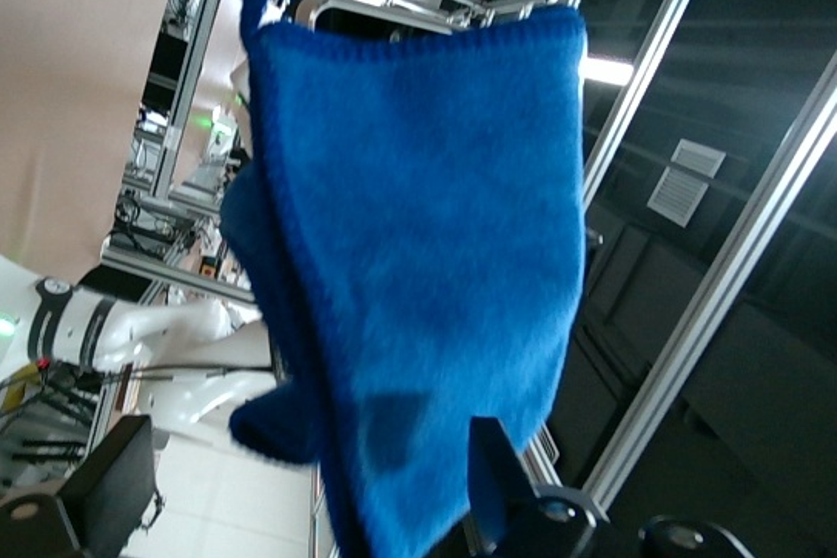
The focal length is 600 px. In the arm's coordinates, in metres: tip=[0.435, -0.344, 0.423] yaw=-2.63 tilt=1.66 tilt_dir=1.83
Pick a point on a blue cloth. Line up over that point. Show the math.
Blue cloth: pixel (403, 216)
Spot straight below the gripper: (311, 457)
Error right in the image ≈ 0.068 m
Error up in the image ≈ -0.019 m, ignoring height (the point only appears above the landing spot because of the viewpoint)
Image right, in the arm's axes = (cos(yaw), sin(yaw)) = (cos(-2.63), sin(-2.63)) = (-0.872, -0.490)
Image up, in the arm's axes = (-sin(yaw), cos(yaw)) = (0.490, -0.872)
Move = error right · image right + error up · image up = 0.068 · (-0.872, -0.490) + (-0.019) · (0.490, -0.872) = (-0.069, -0.017) m
Target = tip + move = (0.435, -0.344) + (-0.069, -0.017) = (0.366, -0.361) m
Length of the move = √((-0.069)² + (-0.017)²) = 0.071 m
Lined up to begin with (within 0.02 m)? 0.071 ≥ 0.02, so no
